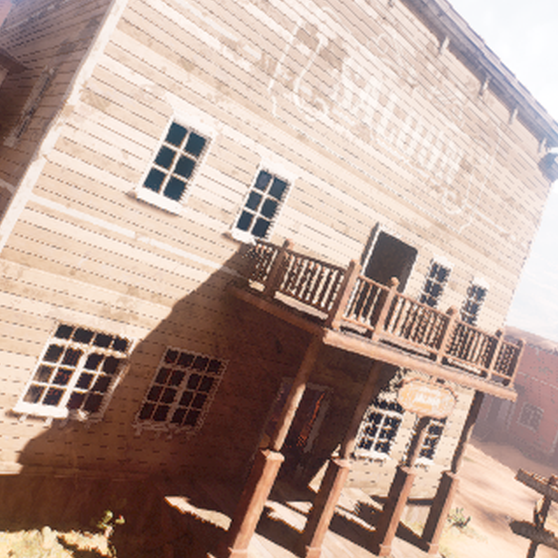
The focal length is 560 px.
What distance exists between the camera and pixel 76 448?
10.7 metres

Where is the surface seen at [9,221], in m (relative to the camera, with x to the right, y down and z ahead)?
(-3.96, -0.94, 9.16)

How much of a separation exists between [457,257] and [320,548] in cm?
825

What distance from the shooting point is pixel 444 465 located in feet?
56.3

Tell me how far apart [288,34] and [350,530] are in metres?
10.3

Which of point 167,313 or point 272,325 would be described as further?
point 272,325

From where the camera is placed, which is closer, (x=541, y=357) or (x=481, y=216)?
(x=481, y=216)

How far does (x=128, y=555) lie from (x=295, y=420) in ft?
22.2

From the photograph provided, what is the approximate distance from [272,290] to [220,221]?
5.69ft

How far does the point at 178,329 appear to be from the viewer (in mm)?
11177

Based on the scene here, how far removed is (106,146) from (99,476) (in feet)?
18.8

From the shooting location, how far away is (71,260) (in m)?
9.81

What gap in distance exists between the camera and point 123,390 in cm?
1091

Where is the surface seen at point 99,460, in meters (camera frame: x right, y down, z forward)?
(-3.03, 3.08, 11.02)

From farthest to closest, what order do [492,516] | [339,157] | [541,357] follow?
1. [541,357]
2. [492,516]
3. [339,157]

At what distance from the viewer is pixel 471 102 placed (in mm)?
14211

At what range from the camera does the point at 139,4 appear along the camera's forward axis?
30.4 feet

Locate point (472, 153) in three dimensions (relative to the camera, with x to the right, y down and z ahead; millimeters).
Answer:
(5413, -3510, 14714)

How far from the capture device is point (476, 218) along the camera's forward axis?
15.4m

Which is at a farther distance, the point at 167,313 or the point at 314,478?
the point at 314,478

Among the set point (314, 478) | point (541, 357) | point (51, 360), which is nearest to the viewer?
point (51, 360)

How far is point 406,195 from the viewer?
13648 mm

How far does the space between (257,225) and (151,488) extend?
24.6ft
